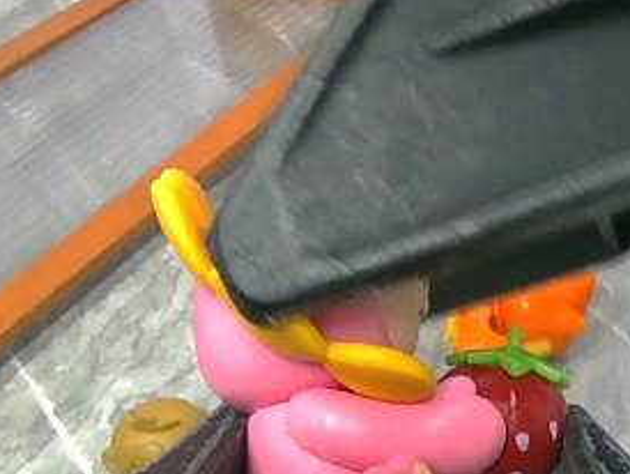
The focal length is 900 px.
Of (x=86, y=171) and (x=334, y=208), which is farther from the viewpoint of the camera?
(x=86, y=171)

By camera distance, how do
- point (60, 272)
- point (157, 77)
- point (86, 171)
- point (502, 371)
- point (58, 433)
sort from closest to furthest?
1. point (502, 371)
2. point (58, 433)
3. point (60, 272)
4. point (86, 171)
5. point (157, 77)

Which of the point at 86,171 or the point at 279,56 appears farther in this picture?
the point at 279,56

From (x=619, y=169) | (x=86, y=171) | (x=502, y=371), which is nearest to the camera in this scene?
(x=619, y=169)

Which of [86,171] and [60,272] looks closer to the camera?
[60,272]

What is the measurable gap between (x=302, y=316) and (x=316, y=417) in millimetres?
17

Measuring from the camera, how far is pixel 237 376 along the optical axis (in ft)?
0.386

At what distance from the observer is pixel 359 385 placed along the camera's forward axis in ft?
0.372

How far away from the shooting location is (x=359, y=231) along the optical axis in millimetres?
99

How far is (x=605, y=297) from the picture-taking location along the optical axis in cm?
42.1

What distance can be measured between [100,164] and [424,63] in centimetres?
45.1

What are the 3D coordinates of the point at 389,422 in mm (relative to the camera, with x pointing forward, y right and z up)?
(113, 10, -24)

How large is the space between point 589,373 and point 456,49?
314 millimetres

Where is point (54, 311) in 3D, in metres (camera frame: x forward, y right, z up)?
(0.437, -0.119, -0.036)

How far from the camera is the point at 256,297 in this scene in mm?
100

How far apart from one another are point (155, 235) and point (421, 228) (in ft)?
1.292

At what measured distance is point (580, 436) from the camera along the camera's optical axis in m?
0.117

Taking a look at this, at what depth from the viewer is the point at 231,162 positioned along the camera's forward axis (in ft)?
1.685

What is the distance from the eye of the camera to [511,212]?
9.8 cm

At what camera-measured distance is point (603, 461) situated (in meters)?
0.105

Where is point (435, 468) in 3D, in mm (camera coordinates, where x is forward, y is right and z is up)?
(113, 15, -30)

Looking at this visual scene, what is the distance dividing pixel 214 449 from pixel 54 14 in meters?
0.583

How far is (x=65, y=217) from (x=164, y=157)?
0.219 ft
